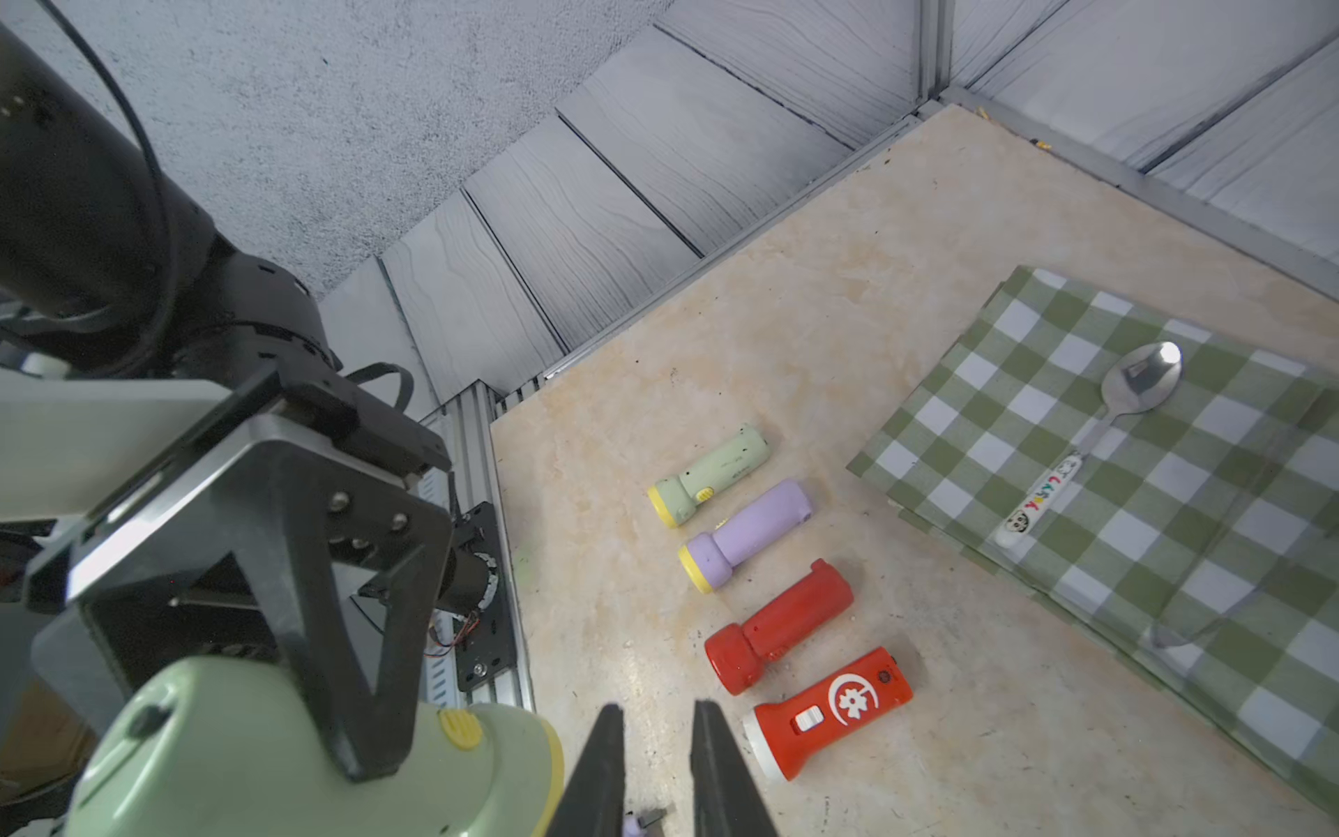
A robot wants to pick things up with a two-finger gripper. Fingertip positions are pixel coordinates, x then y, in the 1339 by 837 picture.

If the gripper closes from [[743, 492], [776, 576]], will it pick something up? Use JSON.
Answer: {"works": true}

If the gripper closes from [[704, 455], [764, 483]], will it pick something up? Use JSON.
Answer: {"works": true}

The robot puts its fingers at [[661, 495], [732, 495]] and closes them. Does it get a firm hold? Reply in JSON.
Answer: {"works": false, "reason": "slips"}

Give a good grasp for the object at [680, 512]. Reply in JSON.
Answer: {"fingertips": [[695, 458], [734, 511]]}

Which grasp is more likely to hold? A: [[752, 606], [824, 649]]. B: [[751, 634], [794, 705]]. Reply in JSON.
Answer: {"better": "A", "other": "finger_hits_object"}

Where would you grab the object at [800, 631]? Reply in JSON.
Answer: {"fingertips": [[764, 598], [806, 662]]}

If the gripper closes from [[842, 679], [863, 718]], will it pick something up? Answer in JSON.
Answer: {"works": false, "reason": "too_narrow"}

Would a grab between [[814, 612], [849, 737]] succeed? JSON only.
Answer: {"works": false, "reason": "blocked"}

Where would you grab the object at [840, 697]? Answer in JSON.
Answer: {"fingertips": [[816, 667], [864, 749]]}

